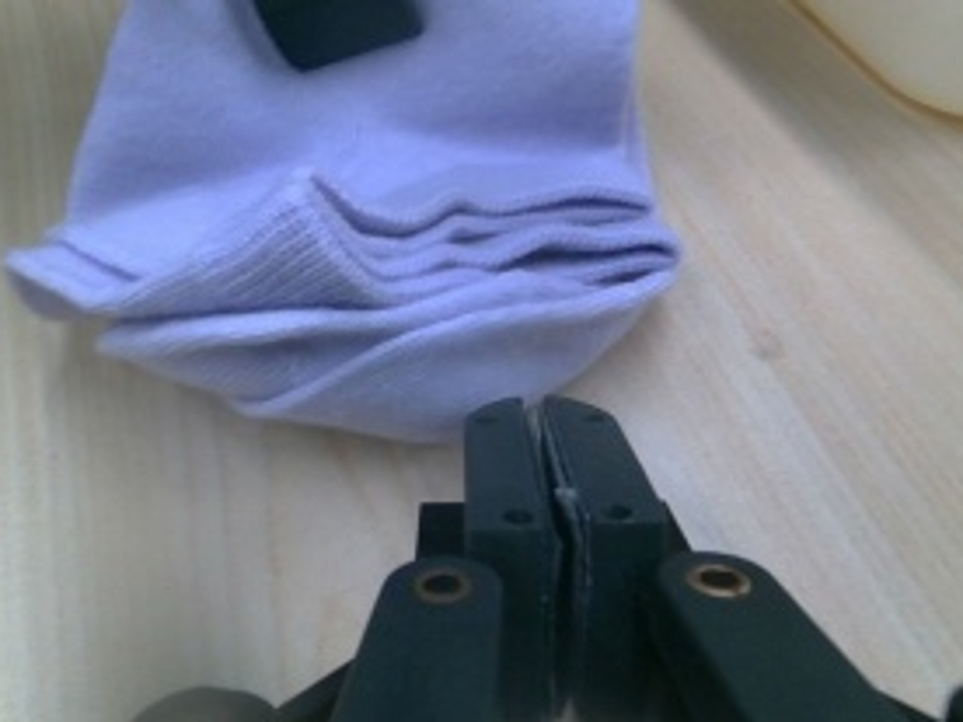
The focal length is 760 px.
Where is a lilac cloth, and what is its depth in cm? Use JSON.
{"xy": [361, 242], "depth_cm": 10.6}
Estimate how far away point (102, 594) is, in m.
0.110
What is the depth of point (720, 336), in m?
0.129
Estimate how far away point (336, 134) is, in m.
0.123
